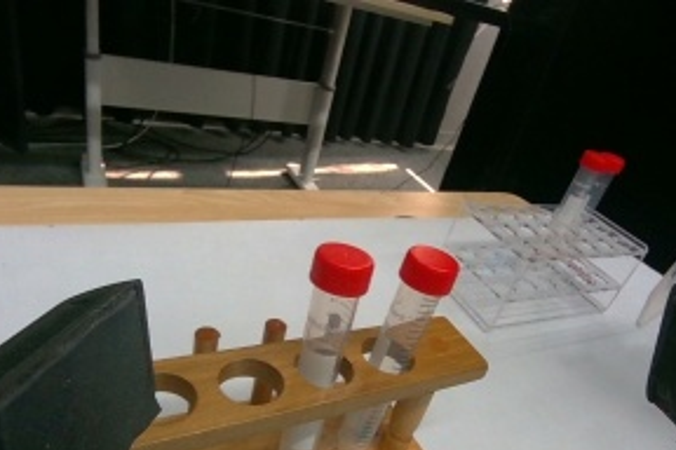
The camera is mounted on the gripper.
Is the red cap located at 343,263 less than 40 millimetres in width? (yes/no)
=> Yes.
If the red cap located at 343,263 marks the destination, how far should the plastic tube located at 430,268 travel left/right, up/down and forward/back as the camera sees it?
=> Left: 31 millimetres, up: 1 millimetre and back: 17 millimetres.
